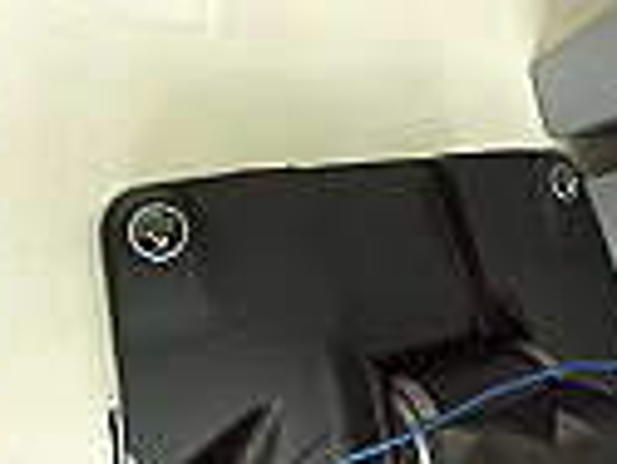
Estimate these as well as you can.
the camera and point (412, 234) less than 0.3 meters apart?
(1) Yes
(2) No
2
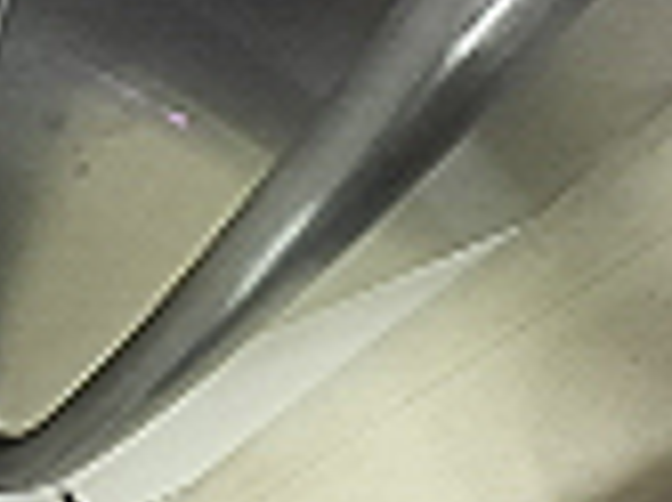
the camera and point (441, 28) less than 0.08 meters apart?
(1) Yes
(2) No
2
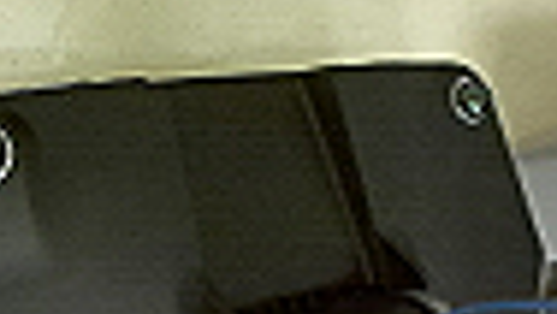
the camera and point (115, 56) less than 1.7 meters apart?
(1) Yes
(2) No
1
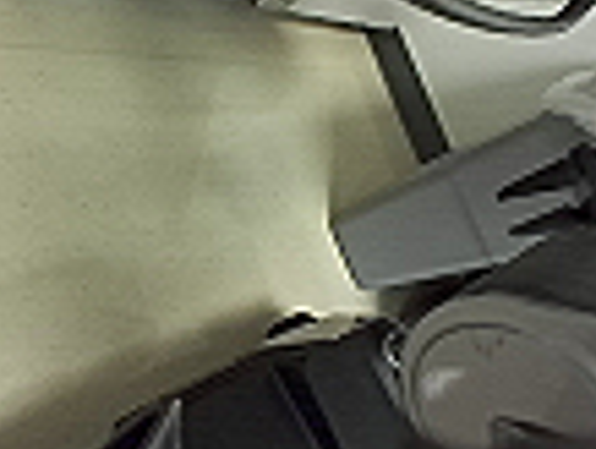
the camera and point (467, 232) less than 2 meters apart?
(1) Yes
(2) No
1
